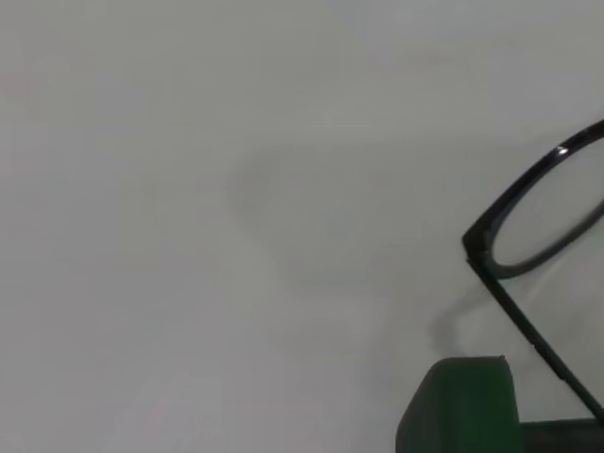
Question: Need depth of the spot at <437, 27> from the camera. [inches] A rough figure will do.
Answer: 14 in

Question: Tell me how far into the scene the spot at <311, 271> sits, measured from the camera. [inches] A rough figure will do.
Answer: 13 in

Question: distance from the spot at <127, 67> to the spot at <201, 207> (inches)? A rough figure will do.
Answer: 3 in

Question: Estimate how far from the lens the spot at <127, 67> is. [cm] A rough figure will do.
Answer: 38 cm

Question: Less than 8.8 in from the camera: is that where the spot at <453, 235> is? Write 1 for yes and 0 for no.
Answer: 0

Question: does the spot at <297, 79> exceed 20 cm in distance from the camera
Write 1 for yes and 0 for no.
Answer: 1

